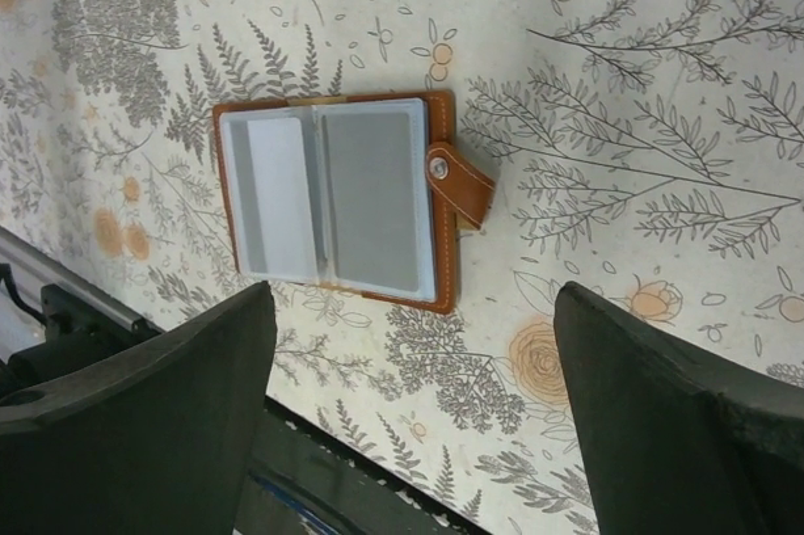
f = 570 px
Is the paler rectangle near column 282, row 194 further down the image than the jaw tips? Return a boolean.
False.

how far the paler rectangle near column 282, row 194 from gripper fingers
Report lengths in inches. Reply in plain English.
The distance from the fingertips to the paler rectangle near column 282, row 194 is 6.8 in.

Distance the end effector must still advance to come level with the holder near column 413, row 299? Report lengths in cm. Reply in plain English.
Projected onto the approach axis, the distance from the fingertips to the holder near column 413, row 299 comes to 6.9 cm.

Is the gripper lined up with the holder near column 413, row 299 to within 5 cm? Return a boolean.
False

